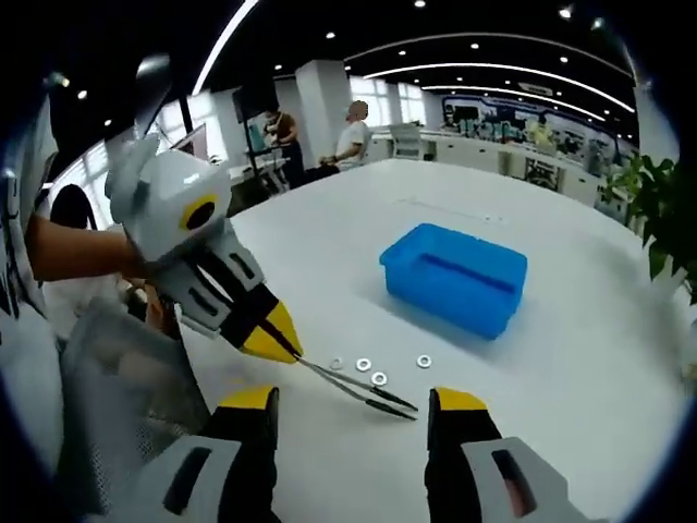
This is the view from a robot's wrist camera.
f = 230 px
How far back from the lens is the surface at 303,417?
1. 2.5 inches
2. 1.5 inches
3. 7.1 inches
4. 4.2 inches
3
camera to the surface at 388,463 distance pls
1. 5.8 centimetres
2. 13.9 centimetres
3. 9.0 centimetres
2
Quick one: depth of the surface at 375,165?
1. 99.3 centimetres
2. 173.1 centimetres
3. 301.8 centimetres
1
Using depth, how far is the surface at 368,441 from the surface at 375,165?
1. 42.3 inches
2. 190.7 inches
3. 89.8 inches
1
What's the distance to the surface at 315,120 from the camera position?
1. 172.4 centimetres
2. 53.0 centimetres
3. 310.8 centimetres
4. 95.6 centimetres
3
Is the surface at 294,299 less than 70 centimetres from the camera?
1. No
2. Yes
2
